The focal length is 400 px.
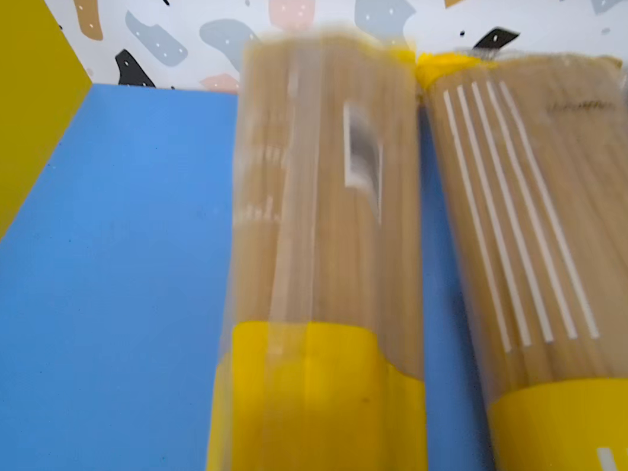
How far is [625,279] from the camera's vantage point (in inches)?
4.55

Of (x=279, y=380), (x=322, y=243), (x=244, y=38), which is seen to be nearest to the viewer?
(x=279, y=380)

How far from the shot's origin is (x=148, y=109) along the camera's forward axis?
22.1 centimetres

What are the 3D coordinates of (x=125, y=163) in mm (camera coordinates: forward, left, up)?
(201, 93, 31)

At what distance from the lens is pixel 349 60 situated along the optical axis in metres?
0.18

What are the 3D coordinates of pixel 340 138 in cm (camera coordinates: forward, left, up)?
(15.2, -1.0, 3.2)

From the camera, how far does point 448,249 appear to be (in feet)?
0.53

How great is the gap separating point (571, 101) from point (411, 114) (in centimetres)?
5.9

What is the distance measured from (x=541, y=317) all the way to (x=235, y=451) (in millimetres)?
90

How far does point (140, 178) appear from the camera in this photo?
19.5 centimetres

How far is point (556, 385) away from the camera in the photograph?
0.10m

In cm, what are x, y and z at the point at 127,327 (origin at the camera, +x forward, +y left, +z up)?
(15.2, 7.3, -3.4)

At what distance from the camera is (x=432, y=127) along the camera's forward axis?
176 millimetres

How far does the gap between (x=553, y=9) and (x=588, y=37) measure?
33 millimetres

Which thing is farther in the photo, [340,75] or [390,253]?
[340,75]

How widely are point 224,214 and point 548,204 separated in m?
0.12

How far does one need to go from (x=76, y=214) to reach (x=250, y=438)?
5.72 inches

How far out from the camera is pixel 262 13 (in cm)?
29.7

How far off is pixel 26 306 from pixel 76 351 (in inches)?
1.31

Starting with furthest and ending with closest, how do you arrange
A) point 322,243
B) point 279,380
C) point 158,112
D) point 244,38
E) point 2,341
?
point 244,38
point 158,112
point 2,341
point 322,243
point 279,380

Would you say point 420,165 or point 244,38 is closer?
point 420,165

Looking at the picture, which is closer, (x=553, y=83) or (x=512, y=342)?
(x=512, y=342)

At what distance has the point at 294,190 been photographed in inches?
5.34
